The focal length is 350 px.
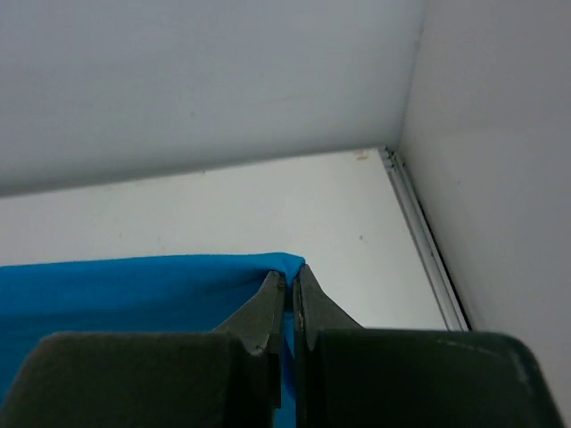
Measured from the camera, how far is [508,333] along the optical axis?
1.897ft

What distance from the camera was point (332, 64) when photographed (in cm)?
74.1

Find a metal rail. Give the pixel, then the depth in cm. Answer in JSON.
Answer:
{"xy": [419, 232], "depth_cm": 77.2}

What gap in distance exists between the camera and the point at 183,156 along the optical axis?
0.890m

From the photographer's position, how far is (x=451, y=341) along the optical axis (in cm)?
3.4

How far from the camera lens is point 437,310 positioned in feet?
2.185

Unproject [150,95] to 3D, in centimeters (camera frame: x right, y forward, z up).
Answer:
(-29.7, 74.3, 25.7)

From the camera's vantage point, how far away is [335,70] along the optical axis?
0.754 m

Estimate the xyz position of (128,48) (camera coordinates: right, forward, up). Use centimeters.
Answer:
(-30.6, 65.6, 31.7)

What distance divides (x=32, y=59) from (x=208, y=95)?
0.325 m

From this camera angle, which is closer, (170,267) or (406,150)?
(170,267)

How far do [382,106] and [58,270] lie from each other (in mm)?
805

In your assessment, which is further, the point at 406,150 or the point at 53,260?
the point at 406,150

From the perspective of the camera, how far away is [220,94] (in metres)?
0.765

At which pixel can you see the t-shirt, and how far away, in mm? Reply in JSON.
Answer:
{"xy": [134, 285], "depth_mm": 178}

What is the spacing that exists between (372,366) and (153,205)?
86.6cm

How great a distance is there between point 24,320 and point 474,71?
25.22 inches

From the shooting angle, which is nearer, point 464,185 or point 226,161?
point 464,185

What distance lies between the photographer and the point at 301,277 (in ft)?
0.407
